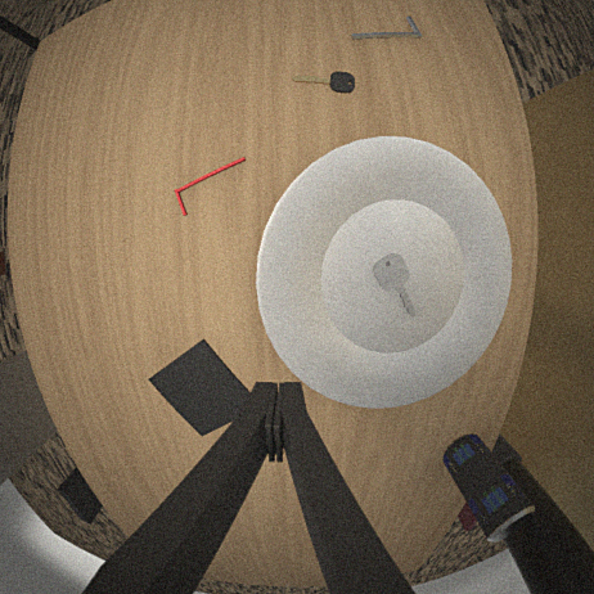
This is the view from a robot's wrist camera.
### how far away is the hex key @ x=201, y=179 from the camera in this shot
About 7.5 in

### For the log: distance between the hex key @ x=201, y=179 and the tile @ x=202, y=388?
About 7.2 in

### How far is the plate @ x=342, y=291 from me, looking through this camera?
About 8.3 in

### From where this photo was taken, how far away is the can @ x=487, y=487?
About 6.8 in

### In this picture, how far from the camera is the spot at pixel x=298, y=210?
About 7.3 in

